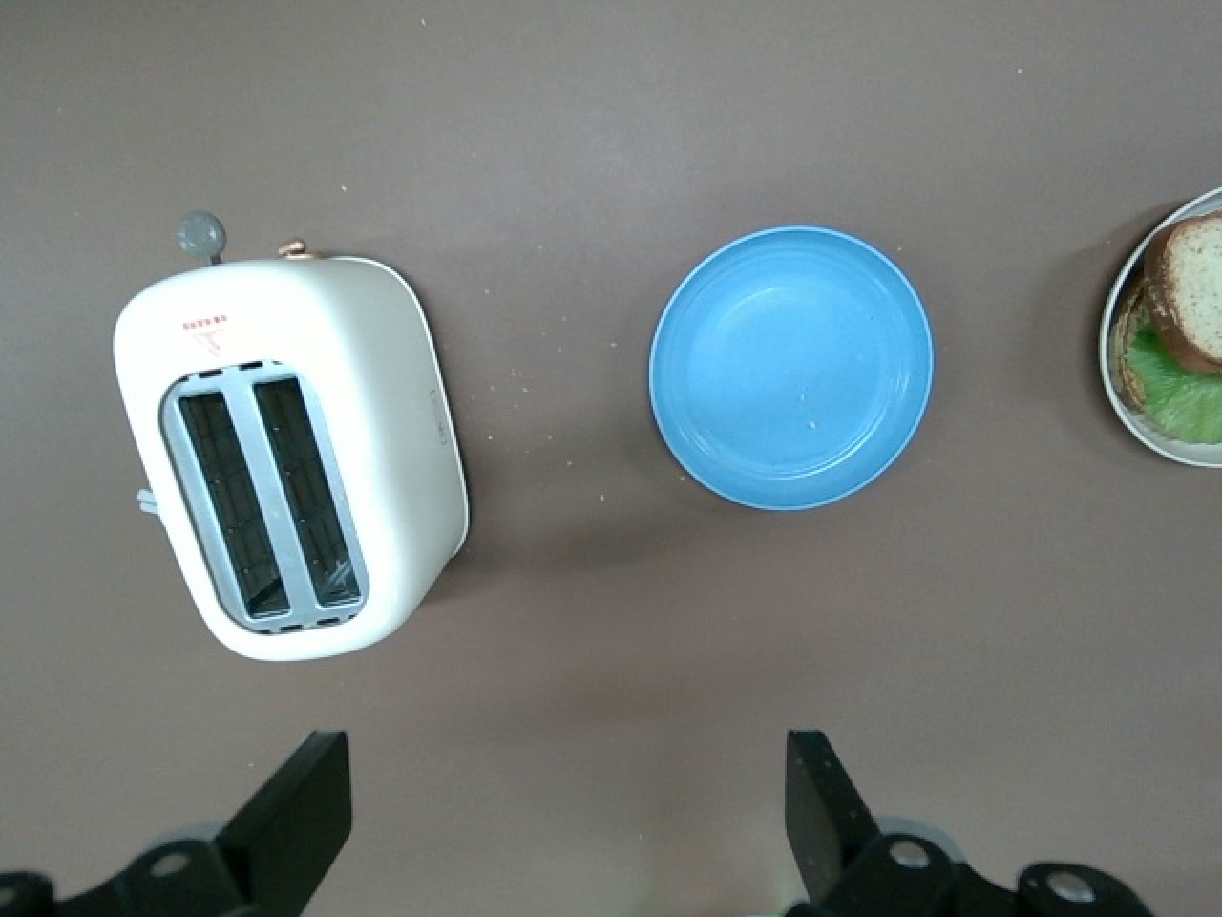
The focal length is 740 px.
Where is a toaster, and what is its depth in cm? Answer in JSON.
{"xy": [281, 386], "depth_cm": 41.4}
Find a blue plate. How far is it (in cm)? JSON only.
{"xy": [791, 362], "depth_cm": 53.4}
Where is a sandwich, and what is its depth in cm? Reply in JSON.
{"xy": [1169, 316], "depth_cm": 46.7}
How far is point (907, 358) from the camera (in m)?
0.53
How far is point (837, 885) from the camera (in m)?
0.10
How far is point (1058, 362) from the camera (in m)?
0.54
